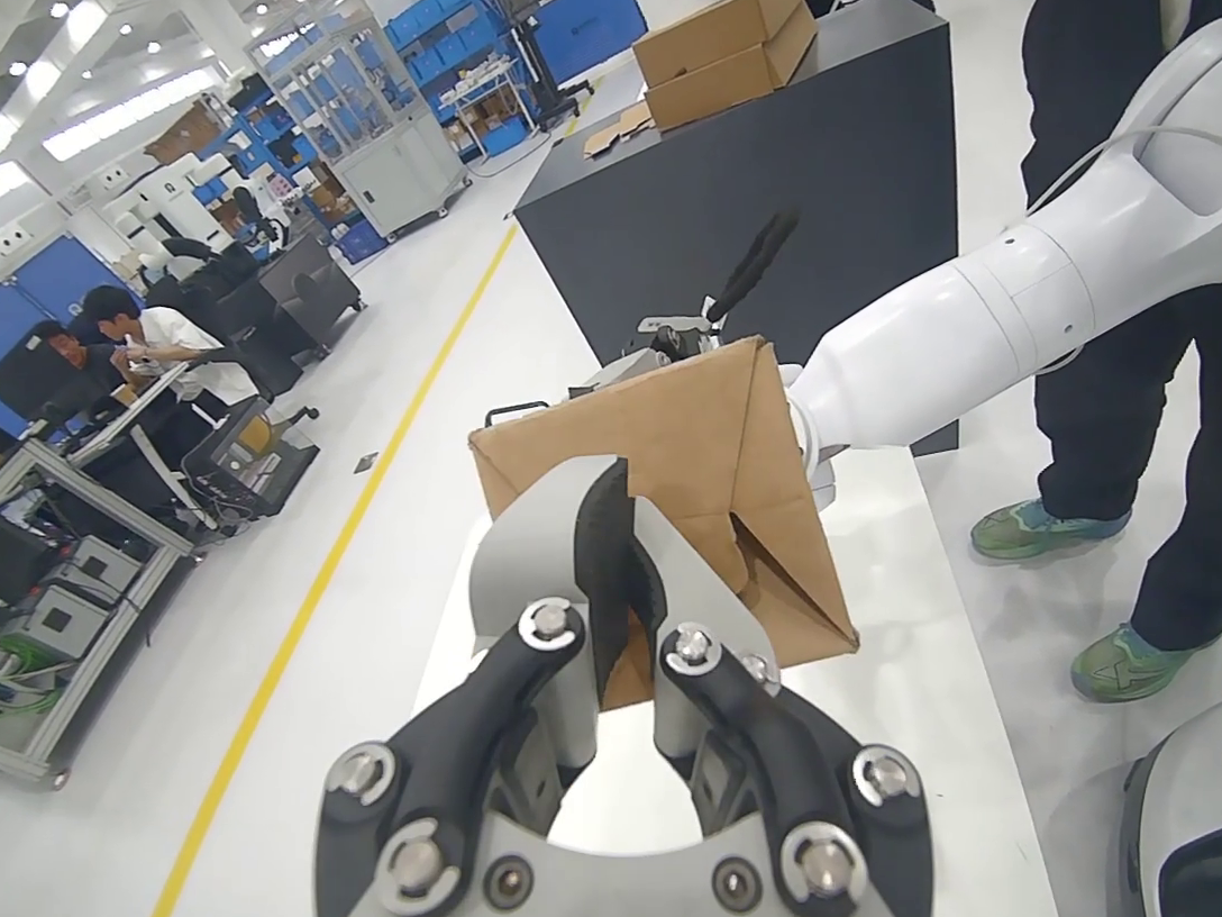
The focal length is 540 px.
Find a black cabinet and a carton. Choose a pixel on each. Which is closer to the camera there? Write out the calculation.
Black cabinet: pixel (803, 154), depth ≈ 83.9 cm
Carton: pixel (702, 435), depth ≈ 13.3 cm
Compare the depths: 13.3 < 83.9
Answer: carton
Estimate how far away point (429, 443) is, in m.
2.44
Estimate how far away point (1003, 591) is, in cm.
106.9
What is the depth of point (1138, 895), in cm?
56.9
